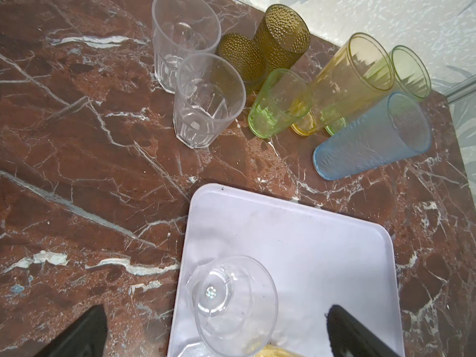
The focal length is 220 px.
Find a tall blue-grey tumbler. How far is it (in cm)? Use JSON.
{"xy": [388, 136], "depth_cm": 27.6}
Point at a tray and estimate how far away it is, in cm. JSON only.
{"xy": [325, 254], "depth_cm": 35.9}
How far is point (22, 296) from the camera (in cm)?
22.2
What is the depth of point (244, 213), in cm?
32.5
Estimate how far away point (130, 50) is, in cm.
32.7
